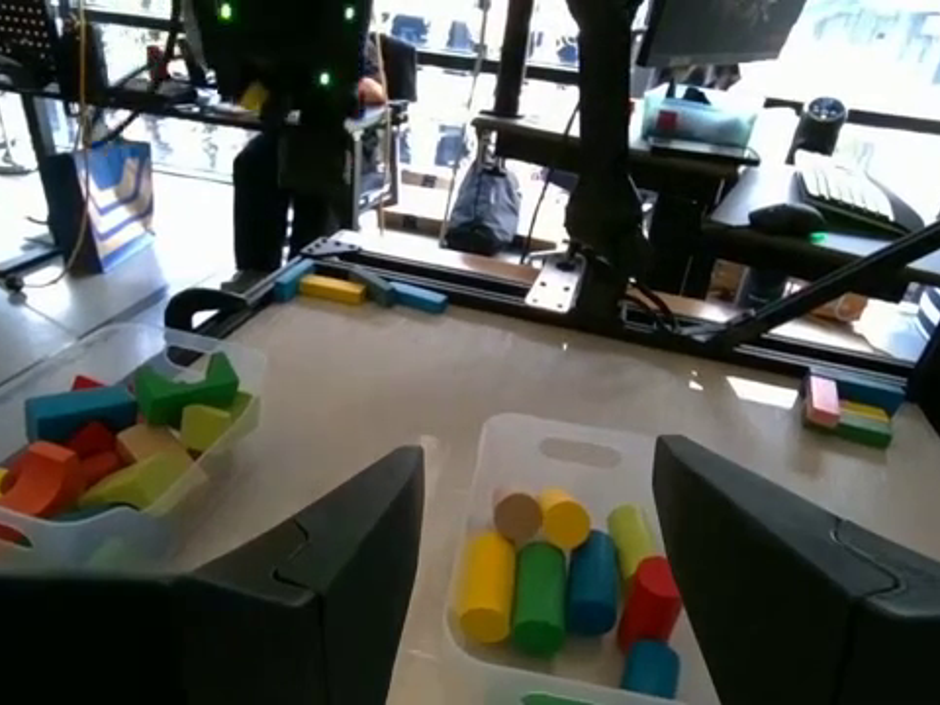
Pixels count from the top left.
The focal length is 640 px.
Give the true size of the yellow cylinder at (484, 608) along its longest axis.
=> 65 mm
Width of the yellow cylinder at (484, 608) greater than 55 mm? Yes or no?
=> no
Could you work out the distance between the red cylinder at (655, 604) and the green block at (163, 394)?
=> 326 mm
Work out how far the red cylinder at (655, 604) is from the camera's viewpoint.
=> 338 mm
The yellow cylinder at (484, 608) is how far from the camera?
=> 354 mm
